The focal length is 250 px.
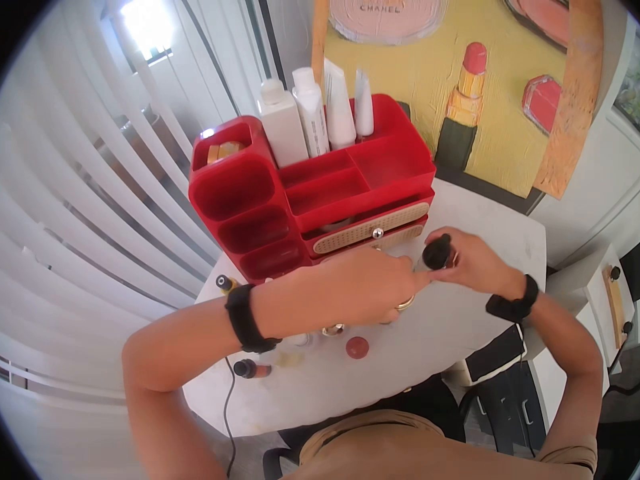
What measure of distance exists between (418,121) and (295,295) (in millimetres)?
712

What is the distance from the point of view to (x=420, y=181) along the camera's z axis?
34.6cm

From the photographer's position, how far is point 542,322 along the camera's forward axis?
8.74 inches

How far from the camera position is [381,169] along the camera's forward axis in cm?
35.4

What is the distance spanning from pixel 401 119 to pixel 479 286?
29.1 centimetres

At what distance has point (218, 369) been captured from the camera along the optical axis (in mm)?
402

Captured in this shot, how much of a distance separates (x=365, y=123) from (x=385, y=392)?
47.0 cm

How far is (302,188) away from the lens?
0.364 m

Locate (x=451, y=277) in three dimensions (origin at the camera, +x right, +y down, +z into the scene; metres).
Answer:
(0.190, 0.053, 0.317)

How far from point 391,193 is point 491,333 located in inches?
13.30

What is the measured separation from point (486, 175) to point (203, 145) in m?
0.777

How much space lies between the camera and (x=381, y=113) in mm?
380

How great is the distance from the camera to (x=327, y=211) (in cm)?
34.0

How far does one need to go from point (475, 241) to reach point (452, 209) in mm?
225

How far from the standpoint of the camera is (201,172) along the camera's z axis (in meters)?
0.279

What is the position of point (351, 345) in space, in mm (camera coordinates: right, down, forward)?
(41, 141, 303)

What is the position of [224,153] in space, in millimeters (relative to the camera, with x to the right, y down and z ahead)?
(-137, -124, 316)

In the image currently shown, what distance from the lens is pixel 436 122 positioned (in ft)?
2.106
